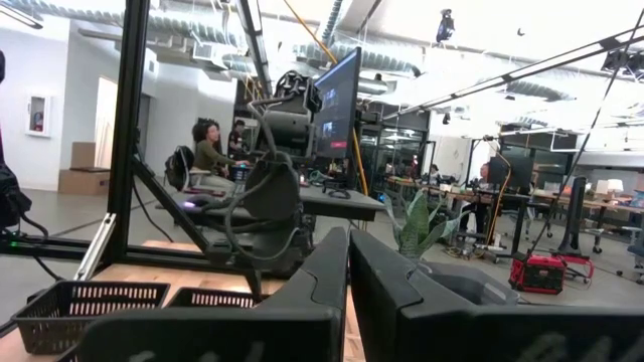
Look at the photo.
- Please determine whether the spot at pixel <438, 158> is closer to the camera than the spot at pixel <78, 284>. Reply YES or NO.
= NO
- I want to know how far the spot at pixel <95, 14> is from the camera. Use cm. Just the number.
= 397
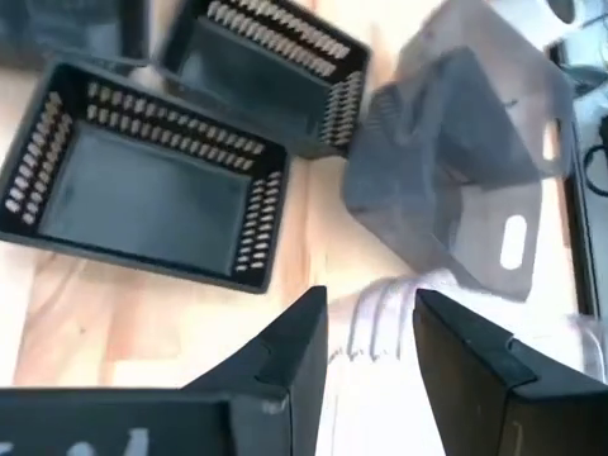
- Please determine whether the spot at pixel <440, 284> is closer to the camera than the spot at pixel <556, 246>. Reply YES or NO.
= YES
- I want to know how far the spot at pixel <43, 322> is from the camera. Use cm. Just the number.
= 26
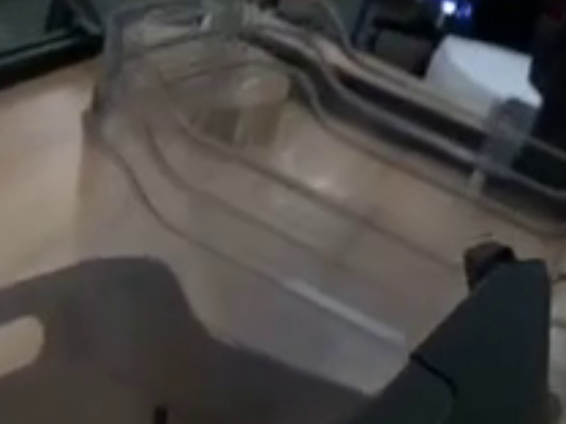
- Please determine whether the spot at pixel <61, 381> is closer to the camera than the spot at pixel <39, 191>. Reply YES or NO.
= YES
- I want to know how far the spot at pixel <131, 199> is from the camera. Use cm. Just the number.
= 40
